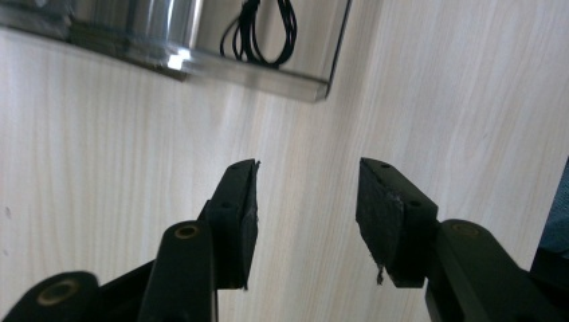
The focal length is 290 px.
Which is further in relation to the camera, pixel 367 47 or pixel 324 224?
pixel 324 224

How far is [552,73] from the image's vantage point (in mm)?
192

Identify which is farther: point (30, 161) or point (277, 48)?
point (30, 161)

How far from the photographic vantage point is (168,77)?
0.202 m

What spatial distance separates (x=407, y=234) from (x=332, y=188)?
0.451ft

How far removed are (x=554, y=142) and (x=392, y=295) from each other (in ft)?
0.514

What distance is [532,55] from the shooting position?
19.1cm

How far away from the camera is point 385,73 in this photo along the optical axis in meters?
0.196

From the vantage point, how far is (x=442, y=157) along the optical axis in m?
0.204

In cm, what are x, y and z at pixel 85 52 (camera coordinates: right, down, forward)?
(-13.9, -7.6, 20.1)

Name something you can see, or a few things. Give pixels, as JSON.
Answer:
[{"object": "cable", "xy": [265, 34]}]

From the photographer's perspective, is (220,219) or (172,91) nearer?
(220,219)

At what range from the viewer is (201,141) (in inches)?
8.20

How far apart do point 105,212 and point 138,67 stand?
11.2 cm

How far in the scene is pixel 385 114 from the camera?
200 millimetres

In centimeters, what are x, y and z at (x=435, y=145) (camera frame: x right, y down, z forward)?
(10.5, -1.1, 20.2)

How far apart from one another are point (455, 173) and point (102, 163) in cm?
25.6

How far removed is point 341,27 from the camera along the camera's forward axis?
0.632 ft
